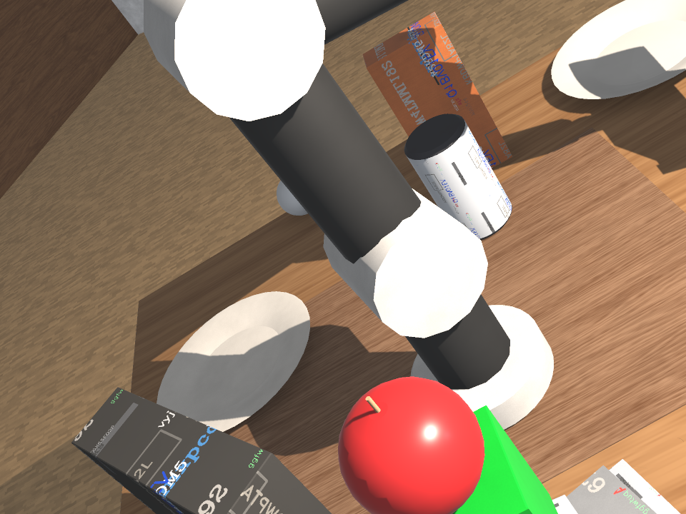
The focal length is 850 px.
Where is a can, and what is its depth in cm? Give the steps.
Pixel: (458, 174)
Edge pixels: (425, 121), (493, 234)
Size in the image = sqrt((493 - 425)^2 + (234 - 121)^2) = 132 px
Real size ≈ 13.3 cm
Depth = focal length * real size / size in the image = 850 * 13.3 / 132 = 85.6 cm
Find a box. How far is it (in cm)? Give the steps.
Pixel: (431, 83)
Edge pixels: (401, 123), (473, 84)
Size in the image = sqrt((473 - 401)^2 + (123 - 84)^2) = 82 px
Real size ≈ 8.6 cm
Depth = focal length * real size / size in the image = 850 * 8.6 / 82 = 89.1 cm
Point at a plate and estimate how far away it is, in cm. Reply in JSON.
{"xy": [237, 360], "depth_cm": 94.9}
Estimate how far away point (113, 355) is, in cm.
252.6
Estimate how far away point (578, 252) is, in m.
0.791
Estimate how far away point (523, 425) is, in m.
0.683
